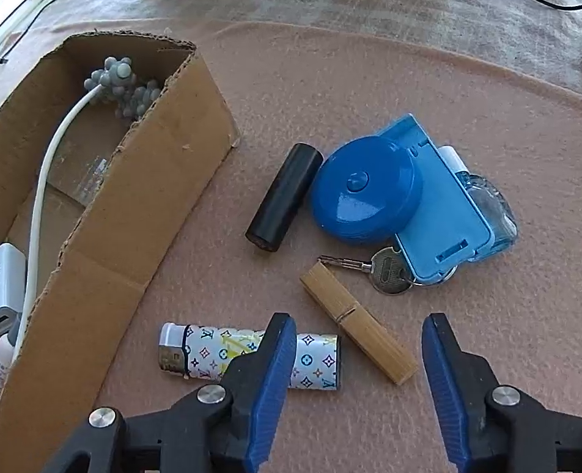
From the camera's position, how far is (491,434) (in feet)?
0.21

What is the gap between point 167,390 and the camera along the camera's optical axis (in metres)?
0.16

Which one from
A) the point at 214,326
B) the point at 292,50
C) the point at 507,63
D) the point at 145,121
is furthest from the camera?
the point at 292,50

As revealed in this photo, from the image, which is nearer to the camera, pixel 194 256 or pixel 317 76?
pixel 194 256

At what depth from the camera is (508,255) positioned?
0.15 meters

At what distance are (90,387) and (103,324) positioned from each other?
3.6 centimetres

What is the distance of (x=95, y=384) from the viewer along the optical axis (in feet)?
0.53

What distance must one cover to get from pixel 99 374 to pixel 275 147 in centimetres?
15.0

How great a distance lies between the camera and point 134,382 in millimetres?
167

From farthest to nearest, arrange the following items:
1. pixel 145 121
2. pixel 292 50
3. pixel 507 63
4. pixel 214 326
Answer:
pixel 292 50
pixel 507 63
pixel 214 326
pixel 145 121

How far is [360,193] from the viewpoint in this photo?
157mm

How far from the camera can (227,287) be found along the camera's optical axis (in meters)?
0.17

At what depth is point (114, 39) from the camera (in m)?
0.19

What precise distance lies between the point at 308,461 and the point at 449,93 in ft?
0.66

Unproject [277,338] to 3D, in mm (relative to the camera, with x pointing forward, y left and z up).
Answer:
(103, 4, -28)

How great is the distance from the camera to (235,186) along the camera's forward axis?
19.7cm

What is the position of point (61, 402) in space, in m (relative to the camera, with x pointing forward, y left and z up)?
(0.139, 0.109, -0.075)

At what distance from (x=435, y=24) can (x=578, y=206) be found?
16.1 cm

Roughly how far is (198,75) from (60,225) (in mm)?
139

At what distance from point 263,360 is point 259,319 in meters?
0.07

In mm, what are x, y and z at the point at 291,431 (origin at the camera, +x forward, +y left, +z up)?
(142, 2, -81)

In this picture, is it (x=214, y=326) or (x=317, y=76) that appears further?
(x=317, y=76)
